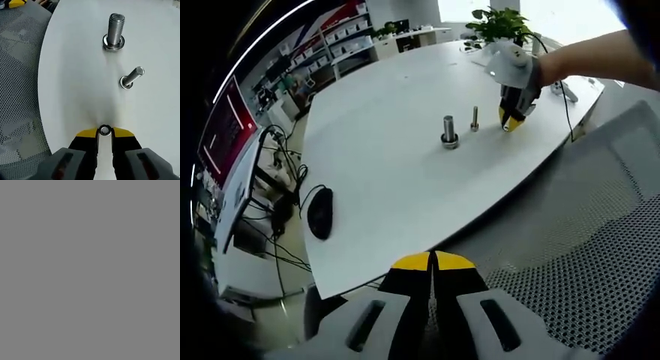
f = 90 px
Could you check which is nearer to the camera, the small steel washer located at (x=105, y=130) or the thick stud located at (x=114, y=30)?
Answer: the thick stud
camera to the white table located at (x=75, y=73) distance pls
I need it in mm.
Answer: about 141 mm
Tell me if the slim threaded stud located at (x=131, y=77) is farther away than the point at (x=82, y=114).
Answer: no
Give the depth of the point at (x=115, y=43) relative to the camera. I need it in mm.
Answer: about 120 mm
How far off is the small steel washer located at (x=105, y=130) from the slim threaded stud located at (x=131, y=77)? I need it in mm.
Answer: about 84 mm
Estimate, in the real 3D scene, the distance from the white table located at (x=75, y=73) to the thick stud located at (x=114, y=30). I need it in mm.
Answer: about 89 mm
